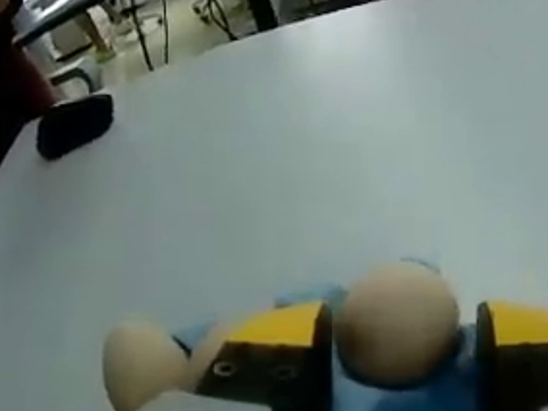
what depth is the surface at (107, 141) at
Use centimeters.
35.4 cm
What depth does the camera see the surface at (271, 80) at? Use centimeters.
33.5 cm
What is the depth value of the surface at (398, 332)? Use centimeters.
11.3 cm
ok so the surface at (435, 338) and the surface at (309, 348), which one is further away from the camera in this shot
the surface at (435, 338)
